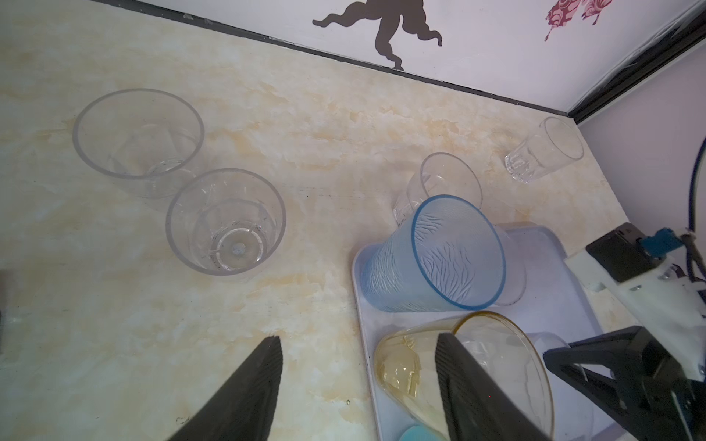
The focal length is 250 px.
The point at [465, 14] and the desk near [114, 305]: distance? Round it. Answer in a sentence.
From the point at [465, 14] to the desk near [114, 305] it is 0.64 m.
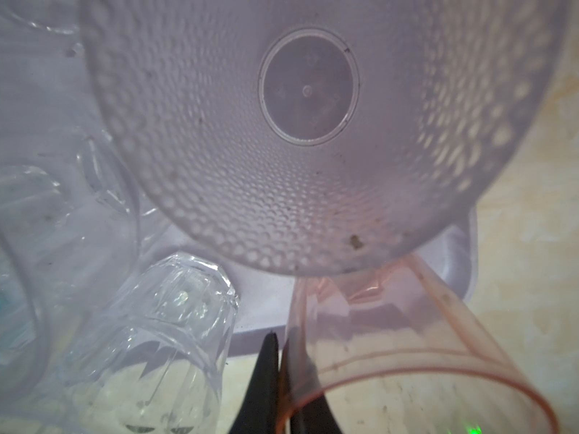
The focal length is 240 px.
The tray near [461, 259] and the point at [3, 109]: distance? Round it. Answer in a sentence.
From the tray near [461, 259] to the point at [3, 109] it is 0.25 m.
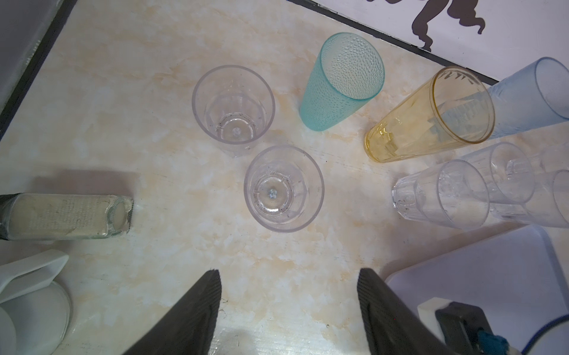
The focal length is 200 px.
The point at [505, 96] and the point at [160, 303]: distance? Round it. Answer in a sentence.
From the point at [505, 96] to the point at [160, 303] it is 0.52 m.
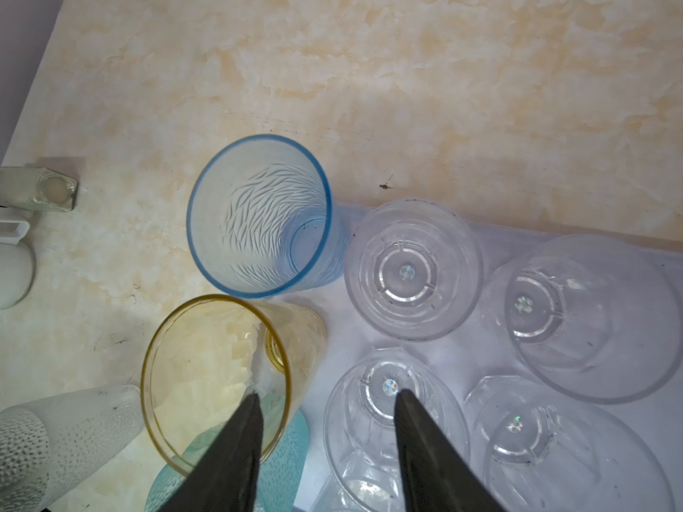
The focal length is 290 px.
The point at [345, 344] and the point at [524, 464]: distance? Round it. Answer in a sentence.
From the point at [345, 344] to the point at [524, 464] it is 0.16 m.
